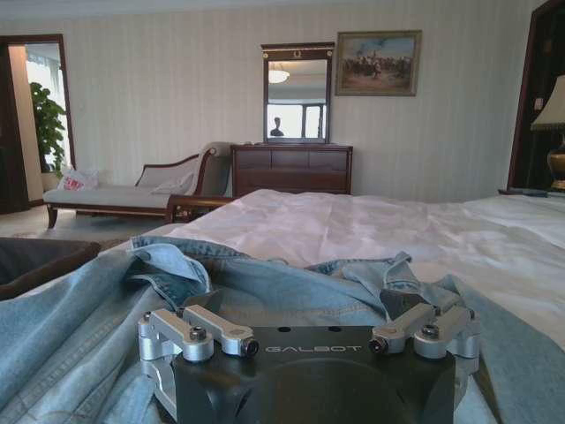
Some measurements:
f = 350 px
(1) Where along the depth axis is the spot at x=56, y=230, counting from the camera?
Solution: 342 centimeters.
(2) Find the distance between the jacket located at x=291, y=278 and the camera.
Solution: 58 centimeters.
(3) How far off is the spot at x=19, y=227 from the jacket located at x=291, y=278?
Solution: 401 centimeters.
